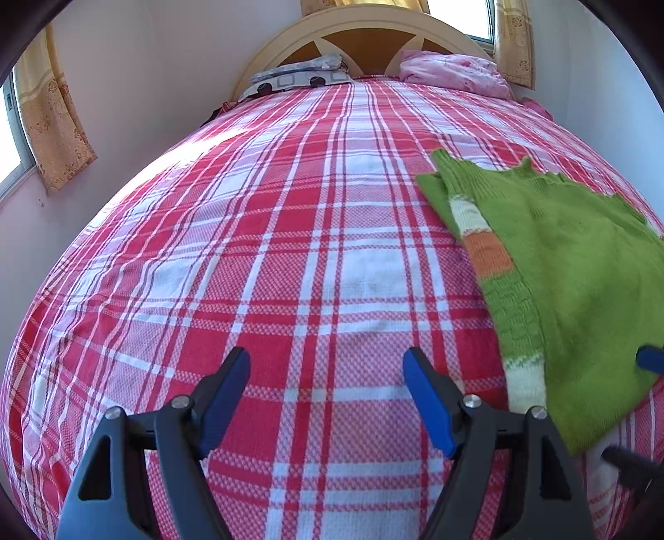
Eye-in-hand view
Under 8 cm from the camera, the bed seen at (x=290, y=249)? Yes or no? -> no
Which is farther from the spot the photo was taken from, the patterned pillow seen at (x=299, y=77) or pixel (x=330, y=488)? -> The patterned pillow seen at (x=299, y=77), by depth.
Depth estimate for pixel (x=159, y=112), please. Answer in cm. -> Estimated at 114.9 cm.
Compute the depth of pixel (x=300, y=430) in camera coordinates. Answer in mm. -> Close to 103 mm.
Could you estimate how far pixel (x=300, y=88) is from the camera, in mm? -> 971 mm, roughly.
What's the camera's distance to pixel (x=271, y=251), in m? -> Pixel (x=271, y=251) sits about 0.188 m away.
